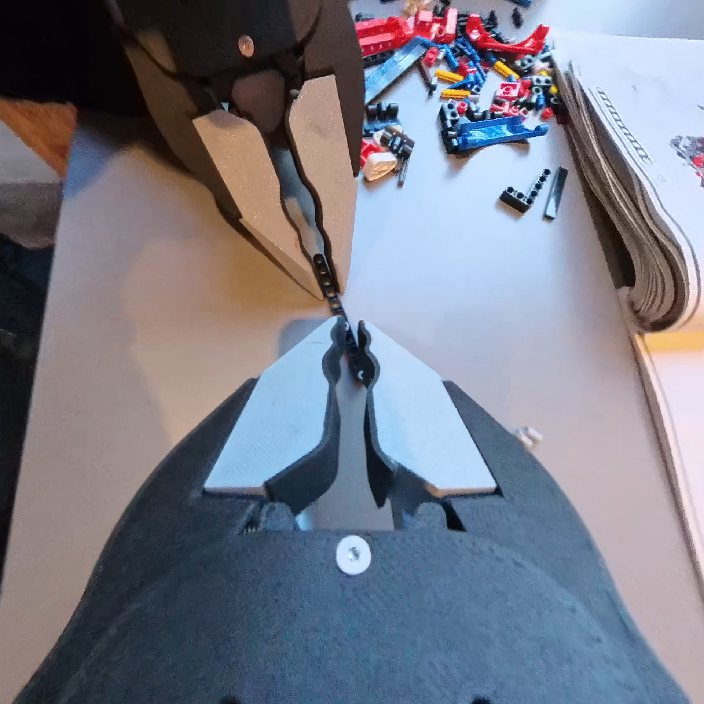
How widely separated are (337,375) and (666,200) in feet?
0.783

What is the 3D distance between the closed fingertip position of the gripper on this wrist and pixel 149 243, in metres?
0.147

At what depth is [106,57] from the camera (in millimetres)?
183

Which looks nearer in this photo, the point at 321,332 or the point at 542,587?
the point at 542,587

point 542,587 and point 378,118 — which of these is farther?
point 378,118

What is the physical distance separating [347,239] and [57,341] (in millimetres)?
178

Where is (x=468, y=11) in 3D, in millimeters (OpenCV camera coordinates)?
(107, -312, 270)

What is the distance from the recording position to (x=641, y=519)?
0.574 feet

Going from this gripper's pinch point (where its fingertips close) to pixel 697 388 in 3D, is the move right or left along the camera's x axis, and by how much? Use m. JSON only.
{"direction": "right", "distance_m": 0.226}

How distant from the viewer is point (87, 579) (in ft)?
0.478

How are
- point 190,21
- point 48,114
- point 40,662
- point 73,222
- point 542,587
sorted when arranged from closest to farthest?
1. point 542,587
2. point 190,21
3. point 40,662
4. point 73,222
5. point 48,114

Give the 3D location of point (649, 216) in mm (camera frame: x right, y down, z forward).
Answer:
(192, -87, 191)

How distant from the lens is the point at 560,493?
64mm

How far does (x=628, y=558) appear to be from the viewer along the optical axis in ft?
0.554

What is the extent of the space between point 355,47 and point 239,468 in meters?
0.168

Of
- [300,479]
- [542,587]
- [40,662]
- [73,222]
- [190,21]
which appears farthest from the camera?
[73,222]

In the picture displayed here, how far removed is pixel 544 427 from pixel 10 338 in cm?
35.8

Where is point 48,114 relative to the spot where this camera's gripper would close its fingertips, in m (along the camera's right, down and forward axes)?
(-0.679, -0.517, 0.508)

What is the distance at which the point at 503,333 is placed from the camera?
198 mm

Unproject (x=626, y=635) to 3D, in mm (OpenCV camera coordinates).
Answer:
(41, 43, 45)

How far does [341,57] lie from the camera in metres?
0.126

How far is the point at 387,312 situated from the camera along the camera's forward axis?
0.638 ft

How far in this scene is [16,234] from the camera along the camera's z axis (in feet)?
2.966

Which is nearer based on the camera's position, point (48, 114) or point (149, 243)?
point (149, 243)

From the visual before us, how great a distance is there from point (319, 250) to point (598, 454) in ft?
0.721

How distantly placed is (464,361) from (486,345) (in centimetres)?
2.0

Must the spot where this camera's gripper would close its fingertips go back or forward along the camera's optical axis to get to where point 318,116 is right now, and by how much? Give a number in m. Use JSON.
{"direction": "back", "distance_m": 0.019}
